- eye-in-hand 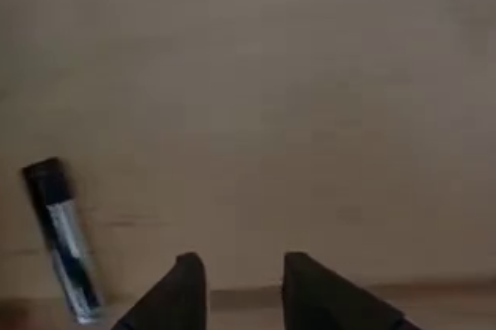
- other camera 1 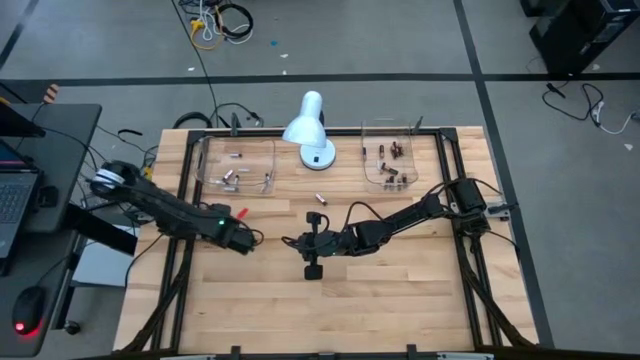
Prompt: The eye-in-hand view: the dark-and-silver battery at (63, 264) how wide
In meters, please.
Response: 0.012

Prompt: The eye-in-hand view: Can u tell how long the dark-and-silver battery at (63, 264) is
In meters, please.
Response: 0.047

